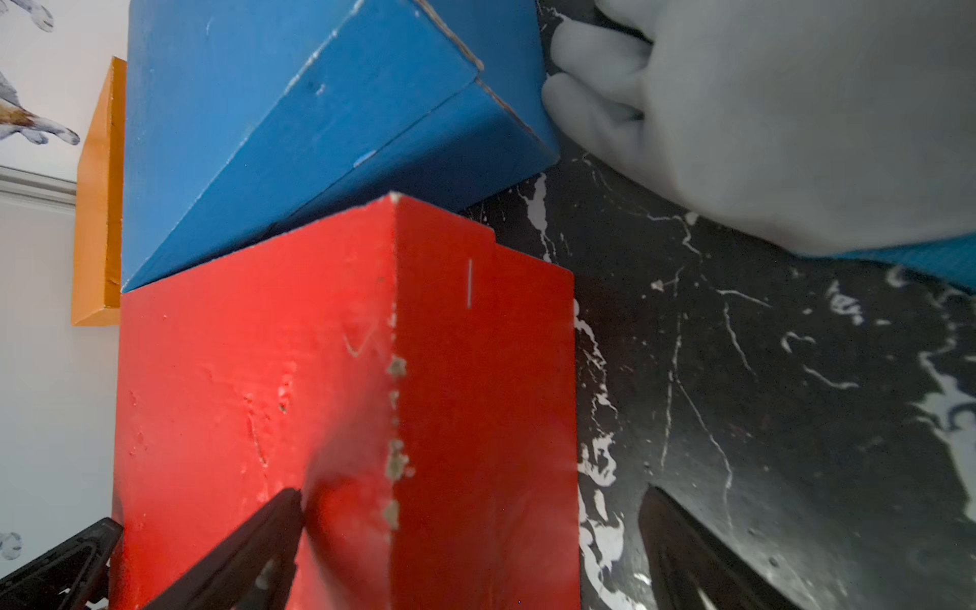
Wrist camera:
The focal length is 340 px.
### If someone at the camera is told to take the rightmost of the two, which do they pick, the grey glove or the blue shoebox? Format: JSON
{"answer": "the grey glove"}

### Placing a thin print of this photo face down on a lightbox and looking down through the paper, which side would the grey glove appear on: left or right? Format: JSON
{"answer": "left"}

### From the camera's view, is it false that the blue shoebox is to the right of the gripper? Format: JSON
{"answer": "yes"}

